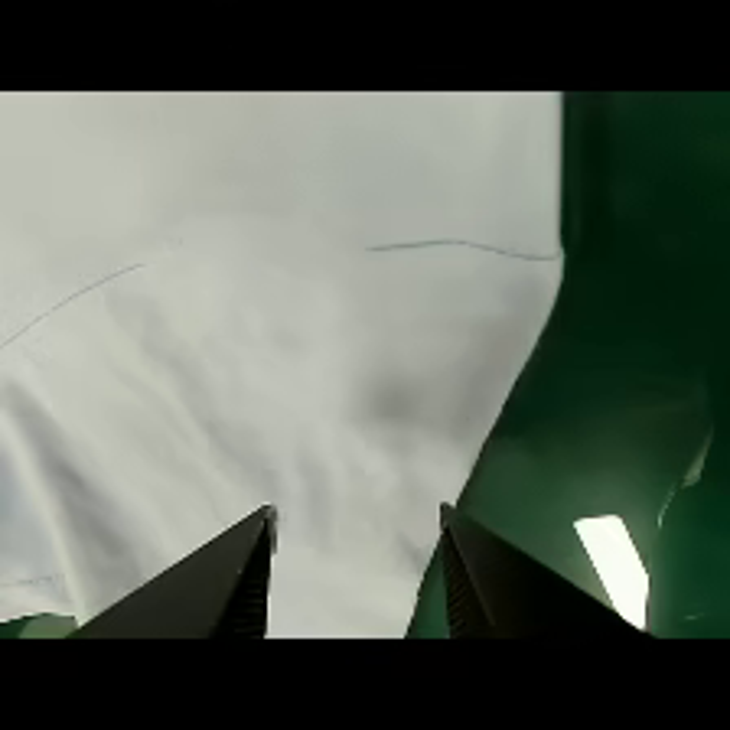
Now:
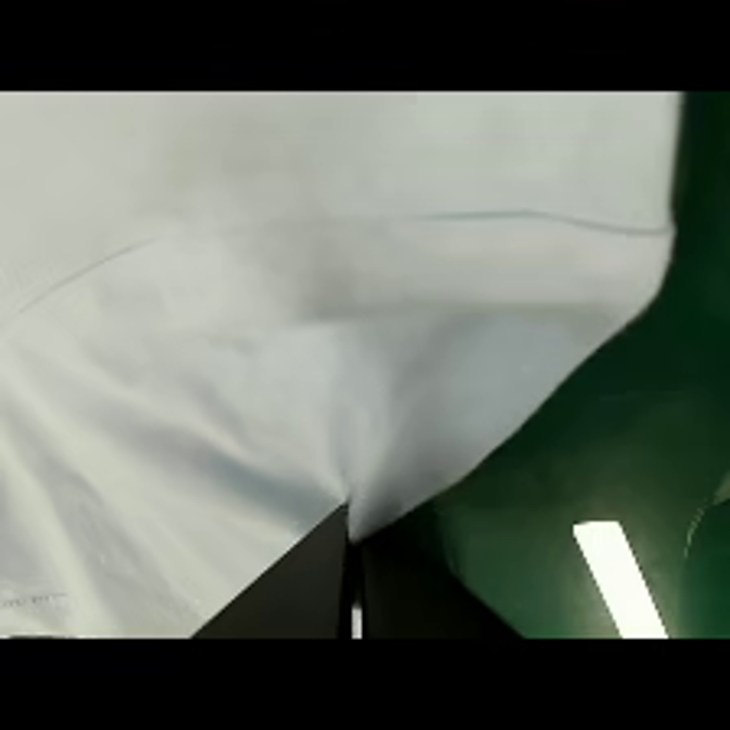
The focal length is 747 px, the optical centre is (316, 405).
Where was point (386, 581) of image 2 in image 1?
on the gripper
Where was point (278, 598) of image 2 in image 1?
on the gripper
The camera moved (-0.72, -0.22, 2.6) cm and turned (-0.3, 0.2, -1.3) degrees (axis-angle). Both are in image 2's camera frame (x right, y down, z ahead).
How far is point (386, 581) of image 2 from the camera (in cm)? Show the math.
Match in image 1: it moves with the camera, so can't triangulate
Depth by eye ≈ 14.7 cm
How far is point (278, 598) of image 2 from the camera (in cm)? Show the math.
Match in image 1: it moves with the camera, so can't triangulate
Depth by eye ≈ 14.0 cm
